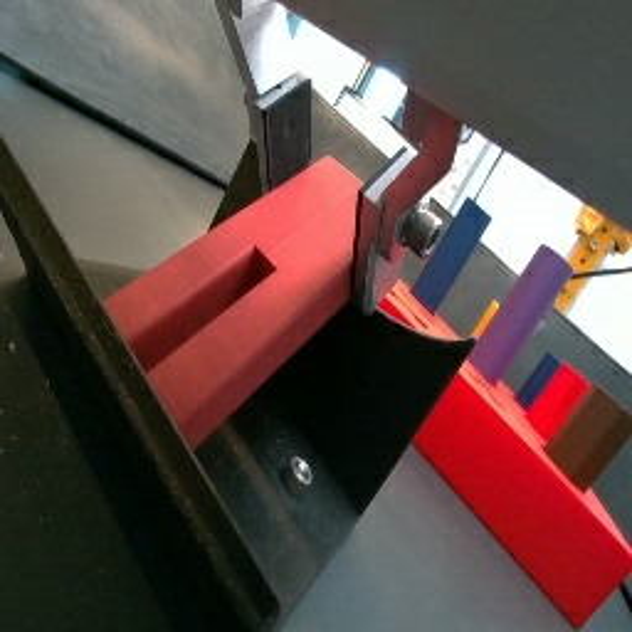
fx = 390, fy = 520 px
range to the spot at (393,257) = 12 cm
range to the spot at (571,529) = 24 cm
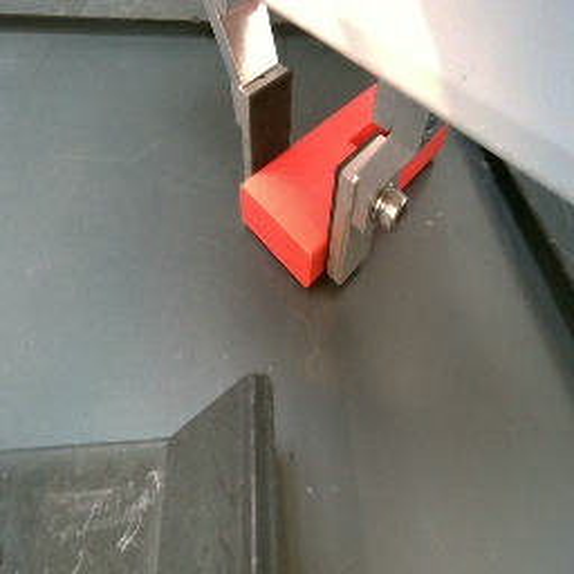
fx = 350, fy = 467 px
range to the spot at (348,355) = 13 cm
range to the spot at (315,489) = 11 cm
